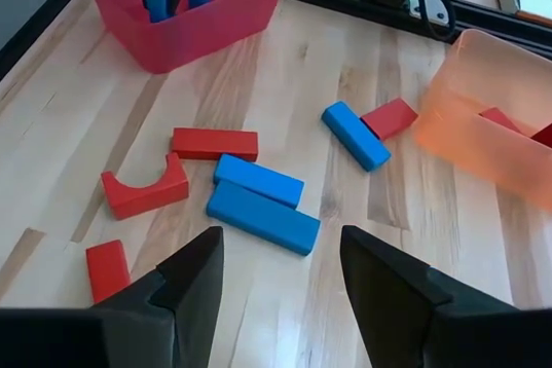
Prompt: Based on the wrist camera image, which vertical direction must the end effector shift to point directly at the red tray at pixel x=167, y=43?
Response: up

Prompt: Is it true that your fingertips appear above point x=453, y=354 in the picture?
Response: yes

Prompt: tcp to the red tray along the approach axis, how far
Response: 9.7in

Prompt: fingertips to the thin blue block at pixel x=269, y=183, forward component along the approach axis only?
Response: 6.7in

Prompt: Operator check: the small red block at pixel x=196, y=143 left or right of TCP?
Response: left

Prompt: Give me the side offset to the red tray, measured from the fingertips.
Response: left by 3.5in

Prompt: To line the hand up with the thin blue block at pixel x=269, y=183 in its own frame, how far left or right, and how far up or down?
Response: right by 0.2in, then down by 1.7in

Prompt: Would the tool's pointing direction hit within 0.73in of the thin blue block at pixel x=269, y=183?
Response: no

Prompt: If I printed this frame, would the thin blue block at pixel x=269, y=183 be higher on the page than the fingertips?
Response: yes

